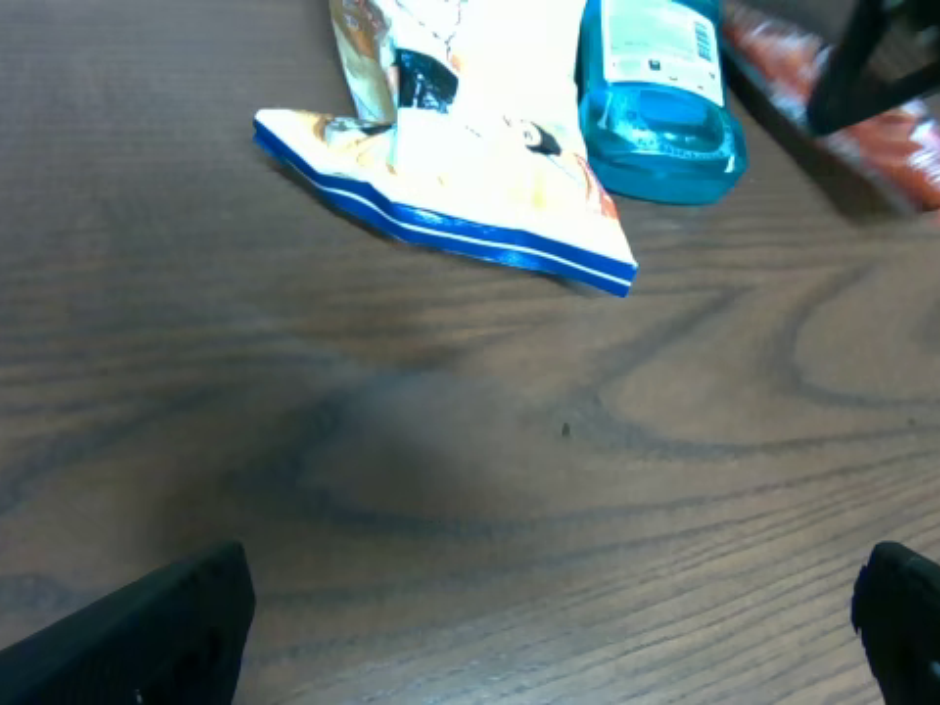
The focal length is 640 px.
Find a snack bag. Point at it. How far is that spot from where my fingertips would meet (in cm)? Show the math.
Where the fingertips would meet: pixel (545, 579), depth: about 9.5 cm
Snack bag: pixel (470, 179), depth: about 22.1 cm
Ahead = object depth - fingertip depth = 22.1 - 9.5 = 12.6 cm
Right of the fingertips: about -2.7 cm
Down from the fingertips: about -9.5 cm
Total distance = sqrt(ahead^2 + right^2 + down^2) = sqrt(12.6^2 + (-2.7)^2 + (-9.5)^2) = 16.0 cm
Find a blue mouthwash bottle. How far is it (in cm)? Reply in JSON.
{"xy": [666, 143], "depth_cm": 26.5}
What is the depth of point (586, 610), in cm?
21.6
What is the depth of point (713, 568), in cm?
23.5
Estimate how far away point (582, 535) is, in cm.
22.5
